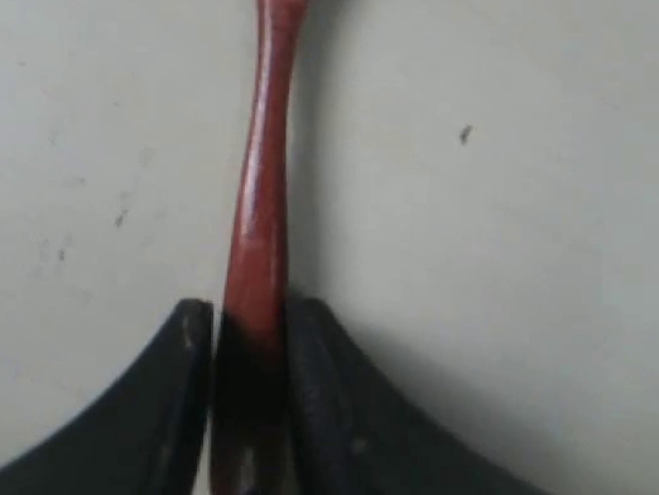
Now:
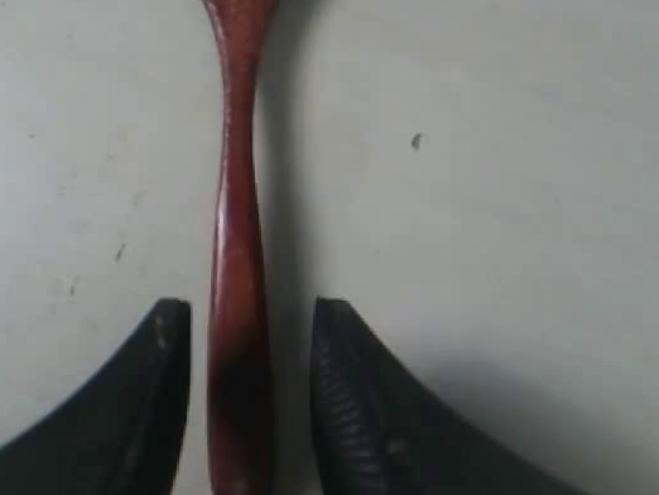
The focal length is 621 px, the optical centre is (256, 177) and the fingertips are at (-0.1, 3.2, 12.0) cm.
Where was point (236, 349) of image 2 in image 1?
[251, 345]
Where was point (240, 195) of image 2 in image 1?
[269, 178]
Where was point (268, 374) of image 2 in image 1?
[282, 379]
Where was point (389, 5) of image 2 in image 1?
out of view
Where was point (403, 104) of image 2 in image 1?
[456, 90]
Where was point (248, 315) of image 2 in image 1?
[266, 311]
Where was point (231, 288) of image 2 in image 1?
[250, 281]
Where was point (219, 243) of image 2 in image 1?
[241, 229]
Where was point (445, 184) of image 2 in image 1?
[487, 188]
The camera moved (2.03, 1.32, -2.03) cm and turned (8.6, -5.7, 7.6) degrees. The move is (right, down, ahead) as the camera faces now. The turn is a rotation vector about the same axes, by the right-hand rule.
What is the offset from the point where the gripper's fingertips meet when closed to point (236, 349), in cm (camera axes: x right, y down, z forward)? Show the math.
Same point in image 1: (251, 345)
Lens distortion: small
Without the rotation = (251, 345) rotated by (-8.6, 5.7, -7.6) degrees = (344, 446)
Shift in x = 344 - 236 = 108 px
Pixels from centre = 344 - 256 = 88 px
Depth = (focal length * move right - pixels from centre * move ahead) / shift = (621 * 2.03 - 88 * (-2.03)) / 108 = (1260.63 - (-178.64)) / 108 = 1439.27 / 108 = 13.3 cm
Right of the camera = (x - centre x) * depth / focal length = (236 - 256) * 13.3 / 621 = -0.4 cm
Down from the camera = (y - centre y) * depth / focal length = (349 - 177) * 13.3 / 621 = 3.7 cm
Offset = (right, down, depth) - fingertips = (-0.4, 3.7, 13.3) - (-0.1, 3.2, 12.0) = (-0.3, 0.5, 1.3) cm
Would the fingertips close on that exact spot? maybe
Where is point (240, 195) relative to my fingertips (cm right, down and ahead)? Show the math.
Same point in image 1: (269, 178)
Lens distortion: small
Without the rotation = (269, 178) rotated by (-8.6, 5.7, -7.6) degrees = (338, 266)
Shift in x = 338 - 240 = 98 px
Pixels from centre = 338 - 256 = 82 px
Depth = (focal length * move right - pixels from centre * move ahead) / shift = (621 * 2.03 - 82 * (-2.03)) / 98 = (1260.63 - (-166.46)) / 98 = 1427.09 / 98 = 14.6 cm
Right of the camera = (x - centre x) * depth / focal length = (240 - 256) * 14.6 / 621 = -0.4 cm
Down from the camera = (y - centre y) * depth / focal length = (195 - 177) * 14.6 / 621 = 0.4 cm
Offset = (right, down, depth) - fingertips = (-0.4, 0.4, 14.6) - (-0.1, 3.2, 12.0) = (-0.3, -2.8, 2.6) cm
Would the fingertips close on that exact spot? no
